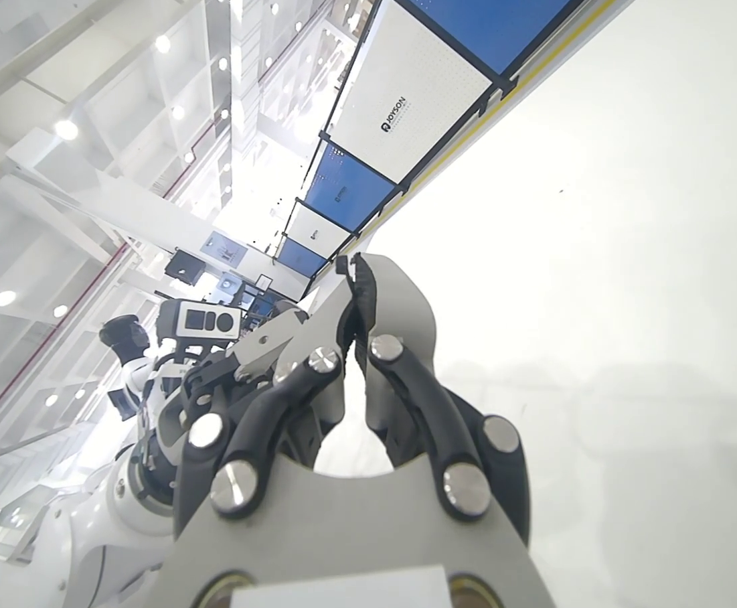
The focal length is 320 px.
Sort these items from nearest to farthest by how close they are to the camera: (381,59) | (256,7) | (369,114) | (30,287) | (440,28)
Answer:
1. (440,28)
2. (381,59)
3. (369,114)
4. (30,287)
5. (256,7)

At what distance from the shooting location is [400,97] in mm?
2338

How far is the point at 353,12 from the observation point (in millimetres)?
5196

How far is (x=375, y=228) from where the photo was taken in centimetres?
359.5

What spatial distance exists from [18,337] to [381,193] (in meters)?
5.647

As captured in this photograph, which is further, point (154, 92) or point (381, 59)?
point (154, 92)

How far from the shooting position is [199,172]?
18.119 feet

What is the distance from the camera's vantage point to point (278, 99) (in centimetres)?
546.1

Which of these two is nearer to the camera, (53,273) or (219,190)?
(53,273)

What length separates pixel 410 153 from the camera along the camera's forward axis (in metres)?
2.794

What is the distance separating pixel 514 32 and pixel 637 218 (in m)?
2.369

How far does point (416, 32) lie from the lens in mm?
1895

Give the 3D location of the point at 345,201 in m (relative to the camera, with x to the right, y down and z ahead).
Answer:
(-0.276, -1.338, 3.783)

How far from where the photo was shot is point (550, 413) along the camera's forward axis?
0.177 meters

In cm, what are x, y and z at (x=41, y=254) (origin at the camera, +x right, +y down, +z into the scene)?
(-473.1, -73.1, 413.3)

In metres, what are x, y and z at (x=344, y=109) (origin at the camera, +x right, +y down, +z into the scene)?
(-0.205, -1.780, 2.600)

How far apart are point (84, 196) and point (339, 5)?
547.9cm

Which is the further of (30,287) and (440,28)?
(30,287)

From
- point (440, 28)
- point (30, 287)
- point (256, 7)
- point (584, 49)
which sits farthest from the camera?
point (256, 7)

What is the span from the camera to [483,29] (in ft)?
5.814

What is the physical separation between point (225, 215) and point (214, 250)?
2.933 feet

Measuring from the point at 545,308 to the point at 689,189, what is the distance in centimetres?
9.6

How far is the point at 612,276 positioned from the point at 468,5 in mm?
2380
